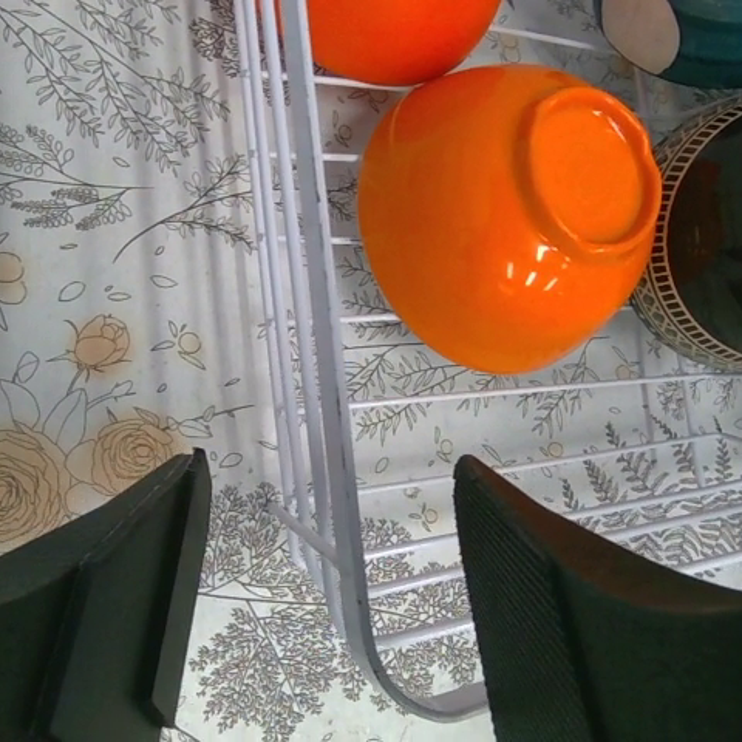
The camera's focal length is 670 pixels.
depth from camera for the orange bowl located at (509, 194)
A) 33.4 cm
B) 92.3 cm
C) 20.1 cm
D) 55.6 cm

C) 20.1 cm

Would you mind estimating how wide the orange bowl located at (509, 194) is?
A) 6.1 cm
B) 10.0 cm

B) 10.0 cm

